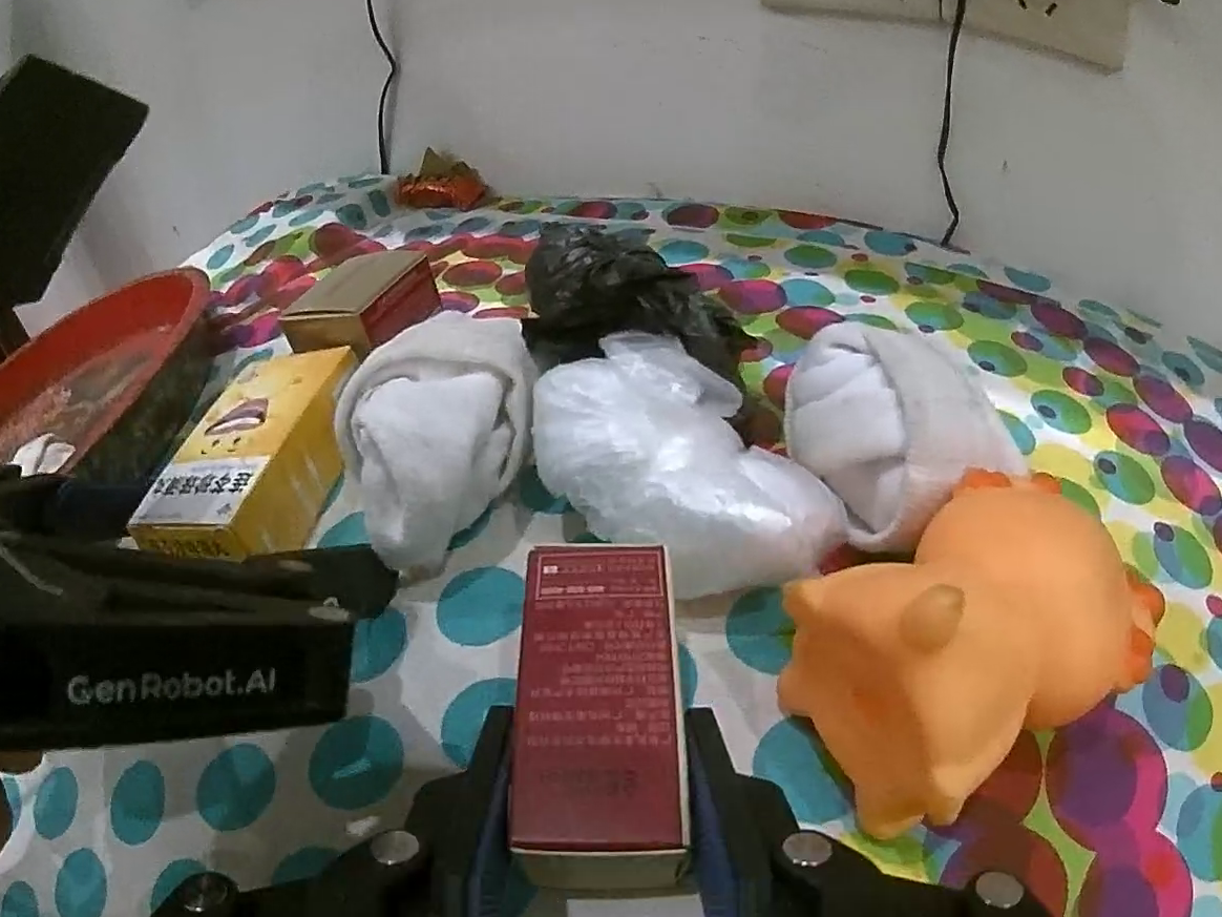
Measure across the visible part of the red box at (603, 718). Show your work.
Actual span ≈ 2.8 cm
Edge pixels: (513, 718), (683, 718)
Apparent span = 683 − 513 = 170 px
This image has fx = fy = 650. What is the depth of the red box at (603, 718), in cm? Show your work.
Depth = focal length × actual span ÷ apparent span = 650 × 2.8 ÷ 170 = 10.7 cm
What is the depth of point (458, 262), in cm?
30.2
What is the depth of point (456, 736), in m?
0.139
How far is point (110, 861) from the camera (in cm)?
12.1
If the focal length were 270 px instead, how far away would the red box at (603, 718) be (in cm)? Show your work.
Depth = focal length × actual span ÷ apparent span = 270 × 2.8 ÷ 170 = 4.4 cm
